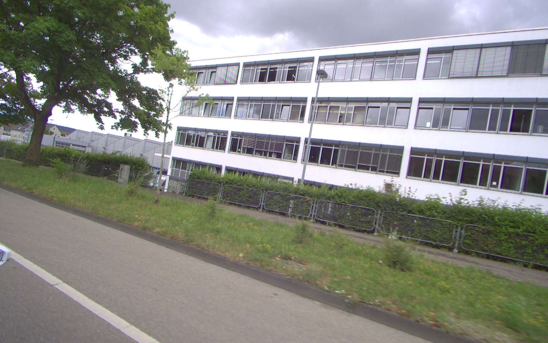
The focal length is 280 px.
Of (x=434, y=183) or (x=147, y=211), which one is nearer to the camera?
(x=147, y=211)

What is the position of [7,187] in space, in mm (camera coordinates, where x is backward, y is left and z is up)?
(-9421, 8945, -263)

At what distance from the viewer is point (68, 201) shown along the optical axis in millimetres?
7699

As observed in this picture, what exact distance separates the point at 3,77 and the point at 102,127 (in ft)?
41.5

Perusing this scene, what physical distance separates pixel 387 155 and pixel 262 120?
12.5 metres

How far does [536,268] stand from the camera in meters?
8.26

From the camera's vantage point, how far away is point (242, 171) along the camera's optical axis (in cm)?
2944

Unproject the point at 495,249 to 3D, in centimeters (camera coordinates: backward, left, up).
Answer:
(-852, -666, -203)

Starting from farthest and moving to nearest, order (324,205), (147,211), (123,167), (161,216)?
(123,167)
(324,205)
(147,211)
(161,216)

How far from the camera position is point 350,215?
10.8 metres

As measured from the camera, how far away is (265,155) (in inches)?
1167

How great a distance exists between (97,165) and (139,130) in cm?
636

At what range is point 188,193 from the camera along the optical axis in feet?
49.5

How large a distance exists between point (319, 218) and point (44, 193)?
9220 mm

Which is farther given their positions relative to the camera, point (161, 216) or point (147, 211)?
point (147, 211)

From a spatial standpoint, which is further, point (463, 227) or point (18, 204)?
point (463, 227)

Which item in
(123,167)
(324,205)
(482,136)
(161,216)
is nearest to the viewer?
(161,216)

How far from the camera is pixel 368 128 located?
23253 millimetres

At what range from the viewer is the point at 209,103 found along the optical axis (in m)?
8.94

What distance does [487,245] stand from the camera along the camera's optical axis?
340 inches

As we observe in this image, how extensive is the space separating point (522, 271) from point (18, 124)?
27.7m

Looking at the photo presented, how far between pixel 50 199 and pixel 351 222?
9714 mm

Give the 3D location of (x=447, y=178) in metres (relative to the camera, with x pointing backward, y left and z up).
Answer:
(-24.89, -15.19, 0.07)
